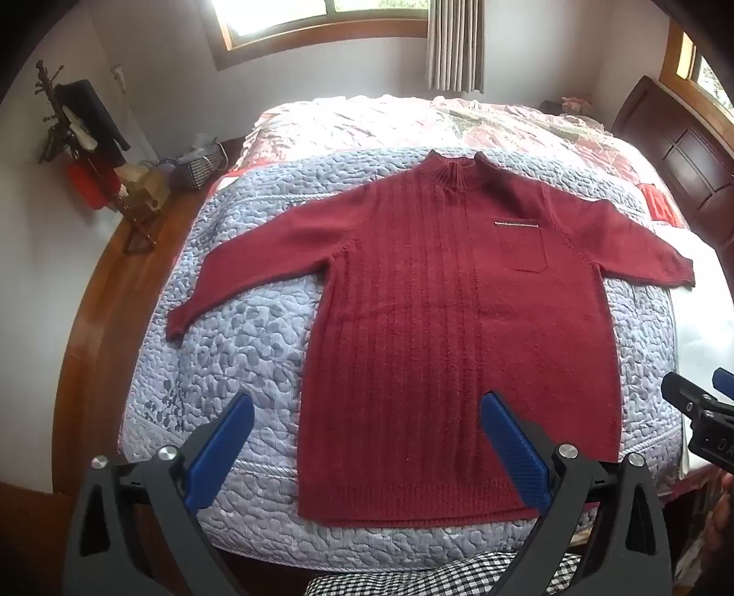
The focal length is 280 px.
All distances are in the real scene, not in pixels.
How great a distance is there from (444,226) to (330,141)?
0.786 meters

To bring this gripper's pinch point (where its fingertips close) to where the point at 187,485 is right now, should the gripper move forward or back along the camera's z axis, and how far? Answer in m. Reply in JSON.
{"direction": "back", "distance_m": 0.072}

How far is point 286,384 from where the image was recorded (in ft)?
1.176

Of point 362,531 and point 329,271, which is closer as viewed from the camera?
point 362,531

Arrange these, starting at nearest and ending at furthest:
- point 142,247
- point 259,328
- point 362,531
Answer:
point 362,531, point 259,328, point 142,247

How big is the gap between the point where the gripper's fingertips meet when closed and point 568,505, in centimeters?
10.1

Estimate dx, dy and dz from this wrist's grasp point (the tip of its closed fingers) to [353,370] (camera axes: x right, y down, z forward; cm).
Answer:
(-1.8, 4.1, 22.7)

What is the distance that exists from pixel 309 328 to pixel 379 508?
26.4 cm

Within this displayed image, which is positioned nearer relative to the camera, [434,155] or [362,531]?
[362,531]

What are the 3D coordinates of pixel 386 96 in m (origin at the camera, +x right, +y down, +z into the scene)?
(0.096, -1.071, 1.096)

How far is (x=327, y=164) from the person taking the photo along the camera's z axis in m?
0.551

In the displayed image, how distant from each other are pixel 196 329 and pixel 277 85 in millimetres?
1852

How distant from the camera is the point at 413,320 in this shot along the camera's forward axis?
381 mm

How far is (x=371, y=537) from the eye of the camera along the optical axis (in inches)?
11.05

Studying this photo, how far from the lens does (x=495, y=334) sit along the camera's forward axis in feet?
1.181

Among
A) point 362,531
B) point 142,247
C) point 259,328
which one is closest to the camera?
point 362,531

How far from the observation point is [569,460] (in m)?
0.060

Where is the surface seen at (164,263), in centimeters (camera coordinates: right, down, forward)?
(-132.1, -31.5, 146.5)

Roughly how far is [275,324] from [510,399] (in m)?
0.341

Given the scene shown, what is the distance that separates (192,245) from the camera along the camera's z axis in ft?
2.089

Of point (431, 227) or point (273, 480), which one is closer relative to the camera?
point (273, 480)

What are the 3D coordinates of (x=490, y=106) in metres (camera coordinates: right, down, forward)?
(0.617, -1.027, 1.028)

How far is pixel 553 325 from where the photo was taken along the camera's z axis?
354mm

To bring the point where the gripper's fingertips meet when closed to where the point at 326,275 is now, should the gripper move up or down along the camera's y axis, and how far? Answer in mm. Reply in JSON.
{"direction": "up", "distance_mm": 92}

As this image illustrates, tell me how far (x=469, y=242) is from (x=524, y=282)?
11.4 centimetres

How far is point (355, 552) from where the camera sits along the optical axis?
27.5cm

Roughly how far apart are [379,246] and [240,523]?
0.489 meters
